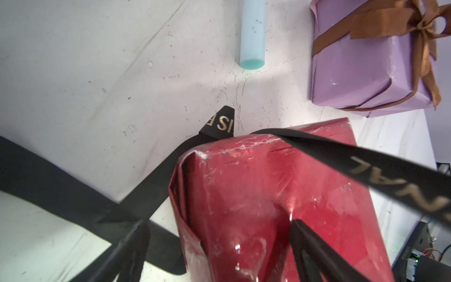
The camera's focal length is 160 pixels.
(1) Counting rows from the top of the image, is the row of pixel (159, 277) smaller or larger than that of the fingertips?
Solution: The row number is larger for pixel (159, 277).
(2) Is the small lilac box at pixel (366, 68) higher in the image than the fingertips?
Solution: Yes.
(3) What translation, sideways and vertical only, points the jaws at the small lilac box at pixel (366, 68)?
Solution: You'd go 14.7cm right and 7.5cm up.
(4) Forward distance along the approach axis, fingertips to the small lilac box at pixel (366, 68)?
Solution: Approx. 11.1cm.
